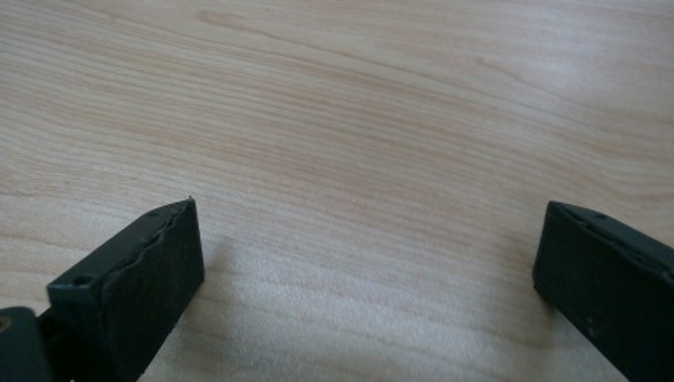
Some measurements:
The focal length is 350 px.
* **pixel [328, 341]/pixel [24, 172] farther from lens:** pixel [24, 172]
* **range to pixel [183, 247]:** 7.6 cm
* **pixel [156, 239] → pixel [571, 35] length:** 16.8 cm
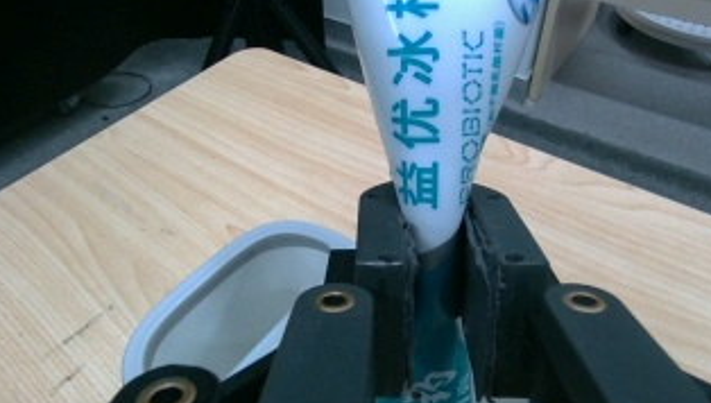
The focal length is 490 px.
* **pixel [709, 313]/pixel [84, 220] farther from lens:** pixel [84, 220]
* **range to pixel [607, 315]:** 6.5 cm
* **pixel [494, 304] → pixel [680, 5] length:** 128.7 cm
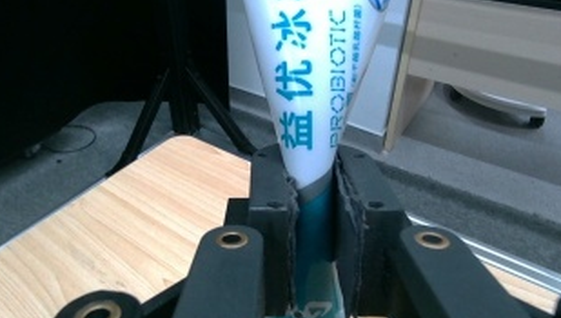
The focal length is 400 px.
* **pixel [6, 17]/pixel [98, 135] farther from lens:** pixel [98, 135]
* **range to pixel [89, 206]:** 43.2 cm
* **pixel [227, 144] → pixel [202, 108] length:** 20.4 cm
